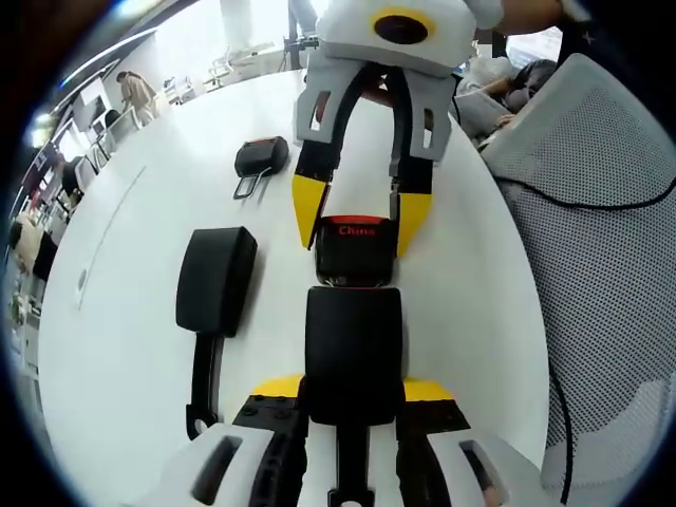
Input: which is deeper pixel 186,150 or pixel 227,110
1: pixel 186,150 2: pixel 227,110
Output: 2: pixel 227,110
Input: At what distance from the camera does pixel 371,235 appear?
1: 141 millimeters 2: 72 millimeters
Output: 1: 141 millimeters
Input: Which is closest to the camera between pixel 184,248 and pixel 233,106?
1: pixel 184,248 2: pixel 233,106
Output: 1: pixel 184,248
